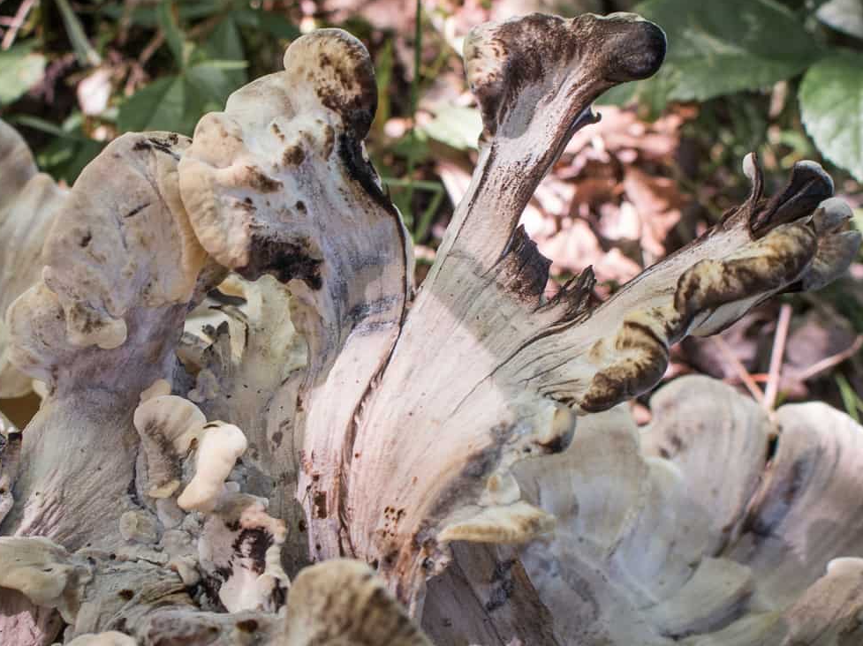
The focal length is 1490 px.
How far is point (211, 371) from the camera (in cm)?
35.9
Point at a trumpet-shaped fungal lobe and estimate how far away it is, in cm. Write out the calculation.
Location: (167, 439)
Opposite edges: (161, 498), (162, 379)
Span in the image = sqrt((162 - 161)^2 + (498 - 379)^2) = 119 px
True span: about 2.7 cm
Distance = focal length * true span / span in the image = 1490 * 2.7 / 119 = 33.8 cm
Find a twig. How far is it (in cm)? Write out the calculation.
Location: (777, 357)
Opposite edges: (768, 410), (786, 305)
Span in the image = sqrt((786 - 768)^2 + (410 - 305)^2) = 107 px
True span: about 4.4 cm
Distance = focal length * true span / span in the image = 1490 * 4.4 / 107 = 61.3 cm
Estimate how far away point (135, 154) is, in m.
0.34
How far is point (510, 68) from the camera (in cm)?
34.9
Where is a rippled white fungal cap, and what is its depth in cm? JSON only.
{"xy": [35, 571], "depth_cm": 31.4}
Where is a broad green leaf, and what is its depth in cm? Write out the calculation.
Location: (726, 42)
Opposite edges: (635, 9), (818, 47)
Span in the image = sqrt((818 - 635)^2 + (47 - 9)^2) = 187 px
True span: about 7.6 cm
Distance = focal length * true span / span in the image = 1490 * 7.6 / 187 = 60.6 cm
